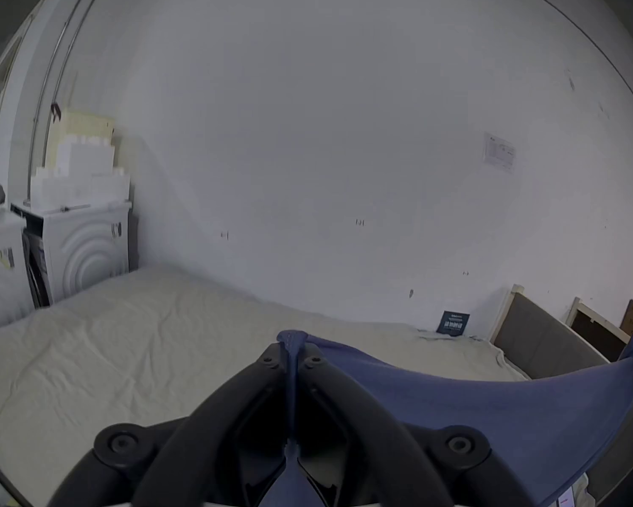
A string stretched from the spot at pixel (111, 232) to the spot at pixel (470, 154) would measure 73.2 in.
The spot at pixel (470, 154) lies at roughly 37.7 in from the camera.
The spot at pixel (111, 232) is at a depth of 37.2 in.
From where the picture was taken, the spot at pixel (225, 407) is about 2.4 in away.
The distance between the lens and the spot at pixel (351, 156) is 40.1 in.
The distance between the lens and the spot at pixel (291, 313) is 43.1 in.
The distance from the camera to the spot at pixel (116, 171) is 36.9 in.
